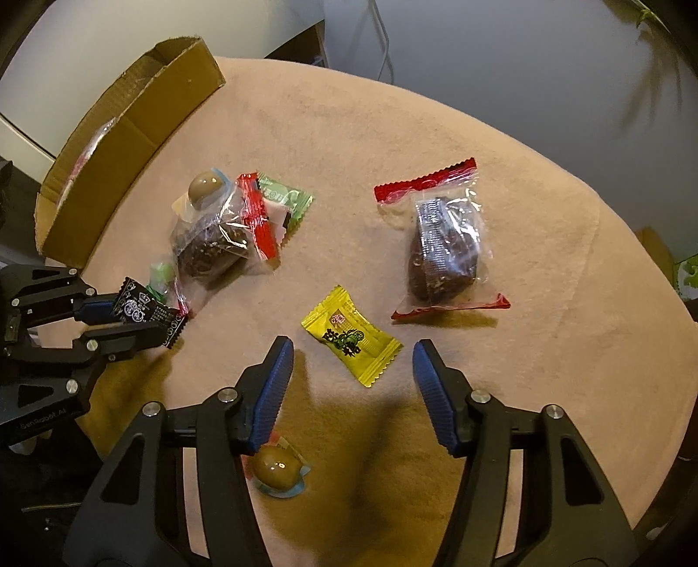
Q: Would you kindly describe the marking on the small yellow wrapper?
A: It has a dark and green printed picture with a small red mark above it.
Q: How long would a straight line from the yellow candy at (351, 336) to the surface at (240, 123) be, in centimetres?
A: 18.3
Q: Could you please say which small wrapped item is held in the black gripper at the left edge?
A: The black wrapper with white markings
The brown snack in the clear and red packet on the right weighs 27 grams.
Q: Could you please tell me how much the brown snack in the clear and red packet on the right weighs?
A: 27 grams
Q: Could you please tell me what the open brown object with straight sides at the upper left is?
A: A cardboard box
Q: Which one's further back, the surface at (429, 362) or the surface at (408, 373)?
A: surface at (408, 373)
